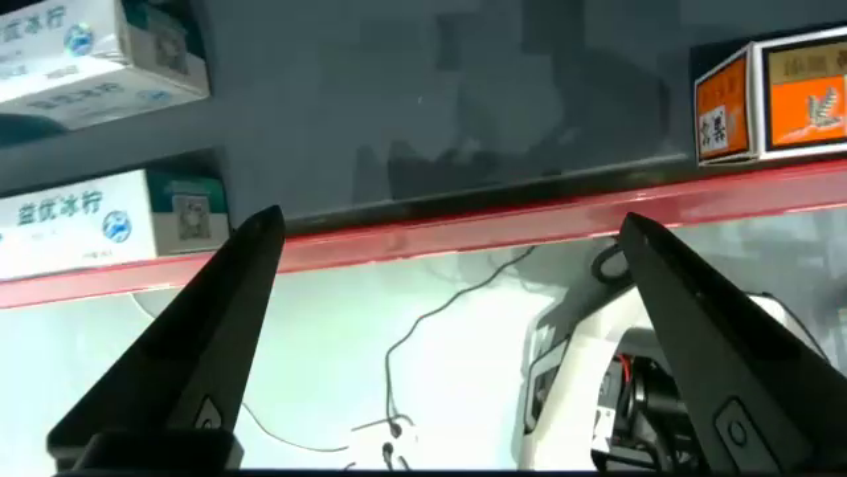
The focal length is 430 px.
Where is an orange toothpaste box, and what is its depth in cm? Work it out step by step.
Location: (769, 97)
Endpoints: (765, 41), (779, 158)
Size in pixels = √((779 - 765)² + (158 - 41)²) = 118 px
Physical size ≈ 3.6 cm
Distance from the camera = focal length × physical size / size in pixels = 430 × 3.6 / 118 = 13.1 cm
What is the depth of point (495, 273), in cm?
107.5
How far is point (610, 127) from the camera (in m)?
0.182
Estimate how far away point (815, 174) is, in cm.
16.8
